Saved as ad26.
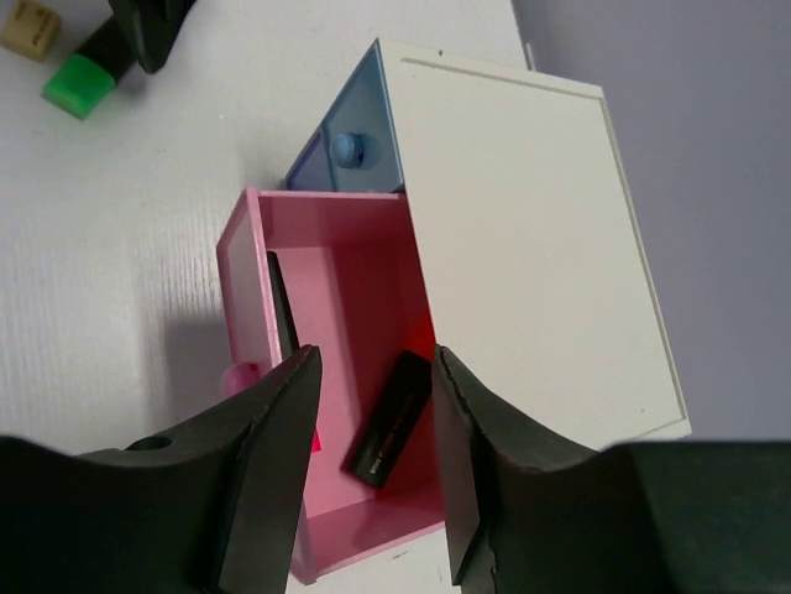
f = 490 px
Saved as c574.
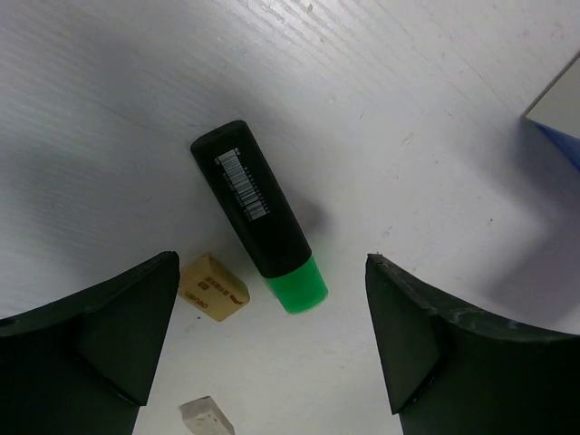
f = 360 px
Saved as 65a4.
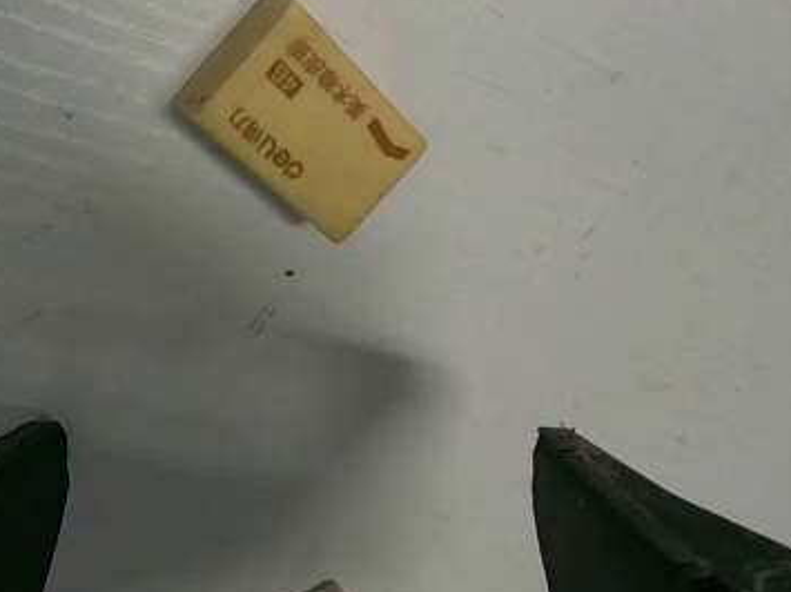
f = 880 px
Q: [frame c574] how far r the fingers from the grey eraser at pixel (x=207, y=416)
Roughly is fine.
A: approx. 6 inches
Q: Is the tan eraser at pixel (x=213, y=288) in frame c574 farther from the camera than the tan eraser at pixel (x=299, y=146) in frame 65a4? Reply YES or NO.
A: YES
